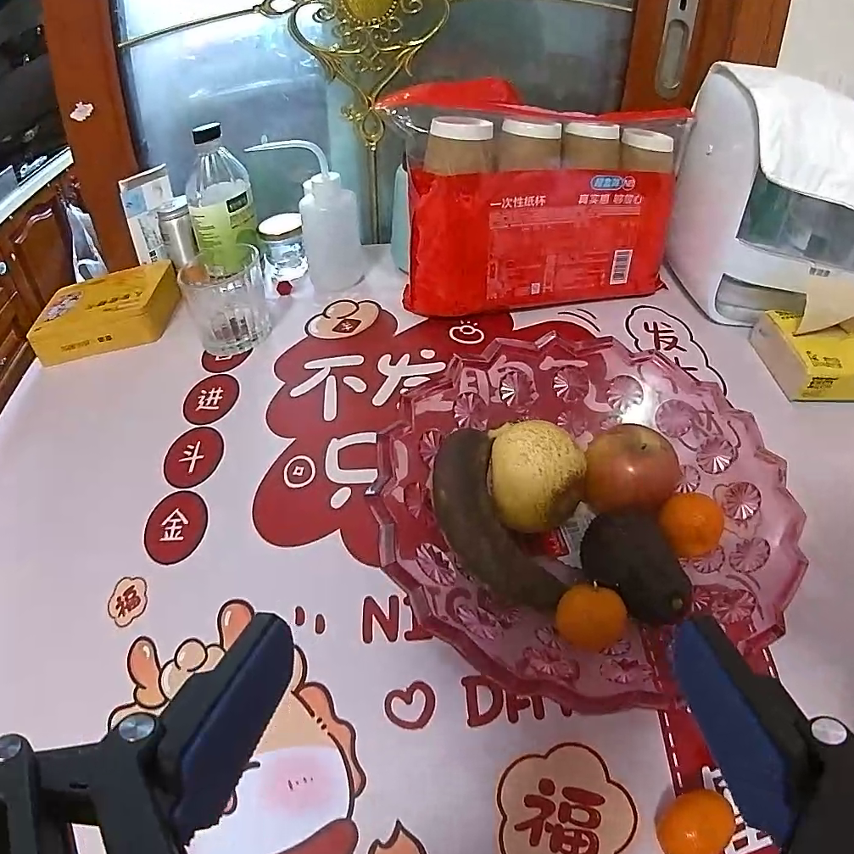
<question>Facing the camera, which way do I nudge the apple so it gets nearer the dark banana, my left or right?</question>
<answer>right</answer>
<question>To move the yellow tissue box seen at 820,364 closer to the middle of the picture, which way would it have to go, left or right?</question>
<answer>left</answer>
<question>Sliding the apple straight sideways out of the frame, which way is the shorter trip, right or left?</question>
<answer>right</answer>
